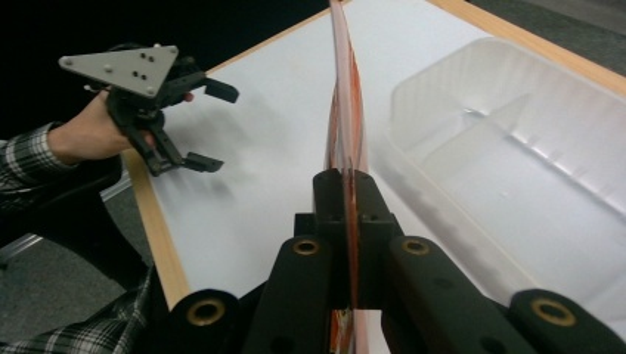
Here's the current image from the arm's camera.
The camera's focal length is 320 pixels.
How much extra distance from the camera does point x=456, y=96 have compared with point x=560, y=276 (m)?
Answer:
approximately 0.090 m
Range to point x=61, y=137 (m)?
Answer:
approximately 0.347 m
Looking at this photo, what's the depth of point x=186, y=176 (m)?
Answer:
approximately 0.407 m
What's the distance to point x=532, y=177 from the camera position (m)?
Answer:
approximately 0.324 m
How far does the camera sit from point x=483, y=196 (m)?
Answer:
approximately 0.323 m
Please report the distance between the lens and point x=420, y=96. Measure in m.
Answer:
approximately 0.325 m
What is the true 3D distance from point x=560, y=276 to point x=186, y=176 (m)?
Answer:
approximately 0.405 m
